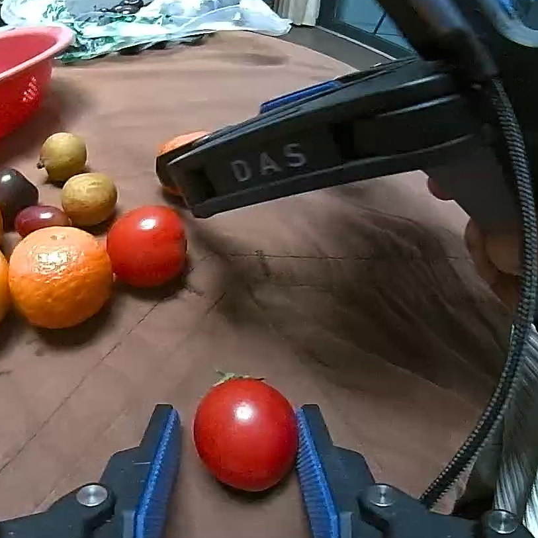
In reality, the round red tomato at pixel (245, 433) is 2.9 cm wide.
